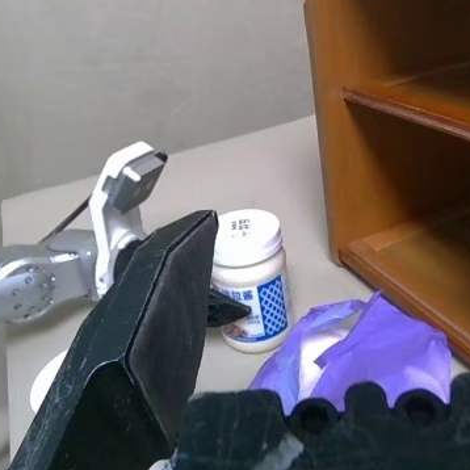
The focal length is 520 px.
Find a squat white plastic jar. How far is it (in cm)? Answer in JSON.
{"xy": [248, 269], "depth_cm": 34.7}
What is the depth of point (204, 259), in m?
0.103
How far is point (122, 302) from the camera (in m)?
0.076
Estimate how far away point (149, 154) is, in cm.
37.4
